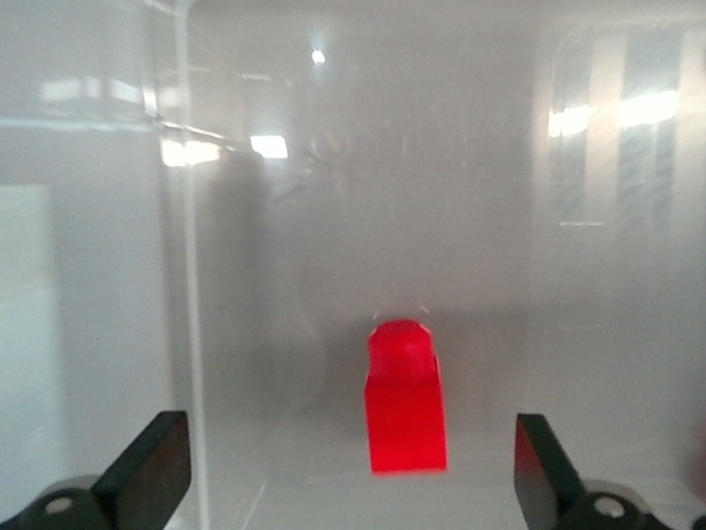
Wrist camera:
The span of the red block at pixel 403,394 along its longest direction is 60 millimetres.
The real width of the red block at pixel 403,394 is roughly 29 millimetres.
